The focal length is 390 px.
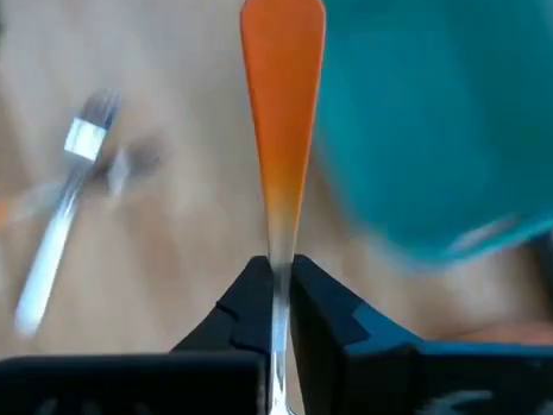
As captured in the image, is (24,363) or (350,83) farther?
(350,83)

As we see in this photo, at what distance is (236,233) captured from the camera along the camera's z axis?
28.0 centimetres

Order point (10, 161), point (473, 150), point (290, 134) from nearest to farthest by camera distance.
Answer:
point (290, 134) < point (10, 161) < point (473, 150)

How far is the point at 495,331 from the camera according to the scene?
11.97 inches

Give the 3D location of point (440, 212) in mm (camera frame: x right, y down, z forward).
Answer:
(121, 3, 297)

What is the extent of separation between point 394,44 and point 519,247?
18.2cm

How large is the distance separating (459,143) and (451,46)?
69 millimetres

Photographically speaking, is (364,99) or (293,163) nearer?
(293,163)

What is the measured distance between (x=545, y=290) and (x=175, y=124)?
1.007ft

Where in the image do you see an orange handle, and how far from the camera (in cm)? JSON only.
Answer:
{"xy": [284, 112], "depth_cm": 8.6}

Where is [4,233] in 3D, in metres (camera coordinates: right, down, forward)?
(-0.192, 0.018, 0.255)

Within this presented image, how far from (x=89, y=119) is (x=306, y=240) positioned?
180mm

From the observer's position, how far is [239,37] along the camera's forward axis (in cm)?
28.7

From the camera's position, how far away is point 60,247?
0.259m

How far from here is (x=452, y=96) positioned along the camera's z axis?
298mm

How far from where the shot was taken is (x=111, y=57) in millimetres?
272

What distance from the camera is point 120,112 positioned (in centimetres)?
27.1

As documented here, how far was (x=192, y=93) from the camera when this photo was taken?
11.02 inches
